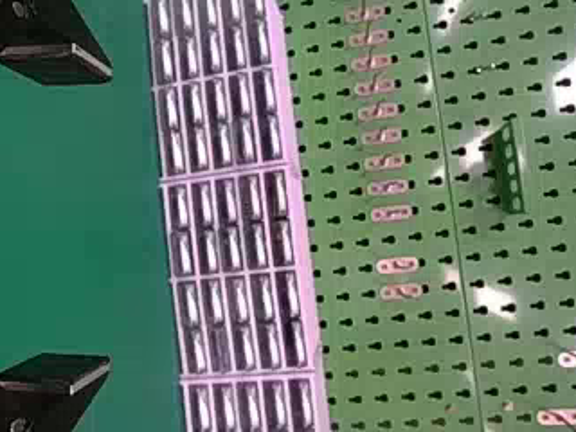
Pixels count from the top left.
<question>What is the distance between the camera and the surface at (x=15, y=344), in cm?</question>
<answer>Approximately 35.6 cm.</answer>
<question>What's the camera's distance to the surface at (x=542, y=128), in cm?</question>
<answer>Looks like 69.7 cm.</answer>
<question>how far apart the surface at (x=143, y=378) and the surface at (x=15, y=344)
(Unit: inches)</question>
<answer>The distance is about 8.8 in.</answer>
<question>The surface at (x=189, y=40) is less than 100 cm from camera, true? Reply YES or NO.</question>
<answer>YES</answer>
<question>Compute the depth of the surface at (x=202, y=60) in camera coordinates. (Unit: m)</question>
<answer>I'd say 0.659 m.</answer>
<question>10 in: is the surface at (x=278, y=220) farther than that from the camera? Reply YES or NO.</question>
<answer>YES</answer>
